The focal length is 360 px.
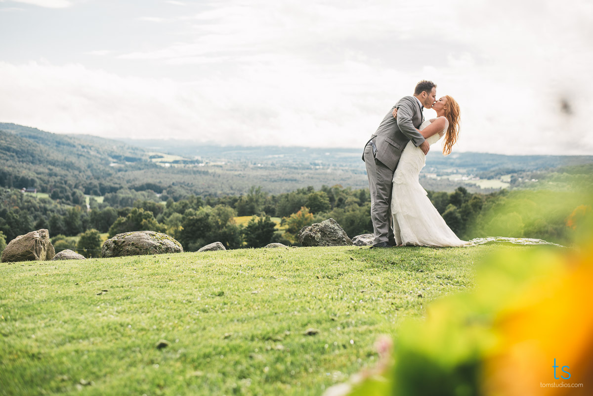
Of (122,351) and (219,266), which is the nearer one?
(122,351)

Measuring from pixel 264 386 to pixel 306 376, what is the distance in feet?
1.46

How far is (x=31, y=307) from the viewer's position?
6191 mm

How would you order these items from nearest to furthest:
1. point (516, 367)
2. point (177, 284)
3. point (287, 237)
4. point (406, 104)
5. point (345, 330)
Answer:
point (516, 367), point (345, 330), point (177, 284), point (406, 104), point (287, 237)

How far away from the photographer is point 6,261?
49.7 feet

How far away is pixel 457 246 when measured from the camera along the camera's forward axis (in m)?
11.0

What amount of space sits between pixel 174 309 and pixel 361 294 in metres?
3.28

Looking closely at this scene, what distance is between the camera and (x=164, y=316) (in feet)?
18.6

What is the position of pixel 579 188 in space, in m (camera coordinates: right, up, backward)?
(1.18, 0.04, -1.52)

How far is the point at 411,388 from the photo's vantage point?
108 centimetres

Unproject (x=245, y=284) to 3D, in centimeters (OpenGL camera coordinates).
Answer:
(-107, -181, -761)

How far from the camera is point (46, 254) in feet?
53.3

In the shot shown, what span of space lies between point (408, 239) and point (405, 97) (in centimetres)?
452

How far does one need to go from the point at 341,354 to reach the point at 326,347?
0.80ft

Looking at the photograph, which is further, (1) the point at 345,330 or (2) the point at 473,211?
(2) the point at 473,211

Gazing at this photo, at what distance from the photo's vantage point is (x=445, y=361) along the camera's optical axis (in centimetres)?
104

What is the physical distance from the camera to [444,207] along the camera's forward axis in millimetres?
68188

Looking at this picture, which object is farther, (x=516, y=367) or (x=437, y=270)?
(x=437, y=270)

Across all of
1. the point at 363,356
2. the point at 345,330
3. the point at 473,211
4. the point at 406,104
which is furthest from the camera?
the point at 473,211

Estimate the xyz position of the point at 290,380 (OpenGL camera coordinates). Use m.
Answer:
(-0.06, -1.86, -3.70)

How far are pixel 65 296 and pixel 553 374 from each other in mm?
7990

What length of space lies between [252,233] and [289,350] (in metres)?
57.2

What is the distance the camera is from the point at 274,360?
13.6ft
